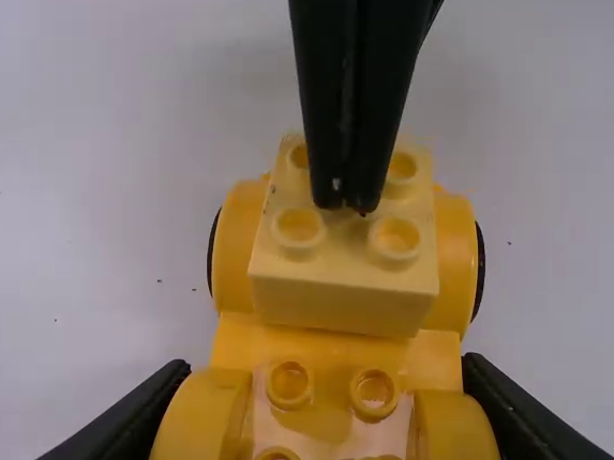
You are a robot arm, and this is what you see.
Q: From this vantage point, how far off is the pale block at column 343, row 300, in m? Digits only.
A: 0.073
Q: Camera distance of the point at column 4, row 63, in m? Digits only.
A: 0.181
Q: depth check: the point at column 245, row 125 vs the point at column 201, row 259, which is farther
A: point at column 245, row 125
Q: Depth check: is the point at column 136, row 133 in front of the point at column 25, row 297 from the camera's point of view? Yes or no?
A: no
